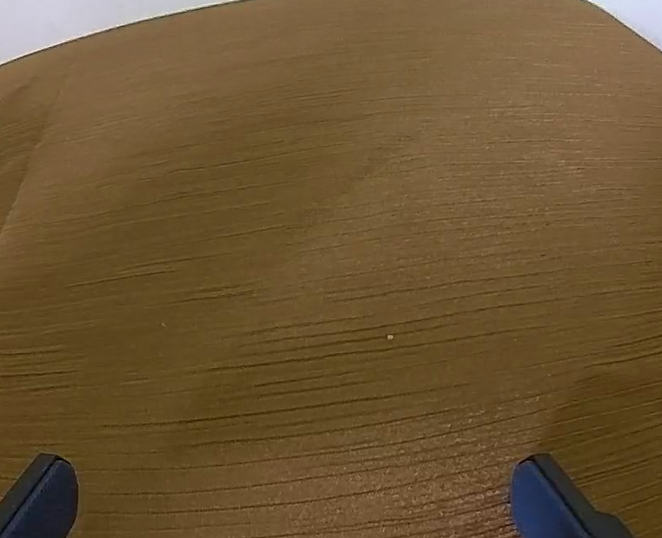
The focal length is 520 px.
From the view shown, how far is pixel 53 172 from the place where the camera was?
25.6cm

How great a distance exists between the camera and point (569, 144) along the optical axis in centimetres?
25.1

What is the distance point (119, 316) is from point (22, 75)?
0.346m

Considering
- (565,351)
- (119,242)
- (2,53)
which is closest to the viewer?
(565,351)

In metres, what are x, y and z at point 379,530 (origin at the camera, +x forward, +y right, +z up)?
(0.125, 0.014, -0.069)

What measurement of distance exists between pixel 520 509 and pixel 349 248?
12.3 cm

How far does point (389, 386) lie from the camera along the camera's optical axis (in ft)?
0.513

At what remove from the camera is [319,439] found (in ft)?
0.474

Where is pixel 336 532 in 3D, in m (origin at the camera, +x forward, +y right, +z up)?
(0.125, 0.002, -0.070)

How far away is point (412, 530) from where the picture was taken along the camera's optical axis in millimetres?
124

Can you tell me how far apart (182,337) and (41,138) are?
209 mm

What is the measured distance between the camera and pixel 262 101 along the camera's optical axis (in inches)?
11.39

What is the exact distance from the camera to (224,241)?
20.6 cm

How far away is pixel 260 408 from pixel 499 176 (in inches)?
5.99

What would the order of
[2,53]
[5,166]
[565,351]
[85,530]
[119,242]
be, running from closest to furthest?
1. [85,530]
2. [565,351]
3. [119,242]
4. [5,166]
5. [2,53]

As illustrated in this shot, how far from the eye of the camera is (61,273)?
0.651ft

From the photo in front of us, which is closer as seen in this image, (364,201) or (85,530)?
(85,530)

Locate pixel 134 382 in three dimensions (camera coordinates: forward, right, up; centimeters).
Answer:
(16.0, -6.5, -3.7)

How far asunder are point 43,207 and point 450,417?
0.705ft

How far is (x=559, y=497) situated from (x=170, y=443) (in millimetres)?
111

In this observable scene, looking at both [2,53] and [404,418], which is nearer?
[404,418]

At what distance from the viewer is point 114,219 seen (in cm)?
22.1

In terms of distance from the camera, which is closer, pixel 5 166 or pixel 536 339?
pixel 536 339
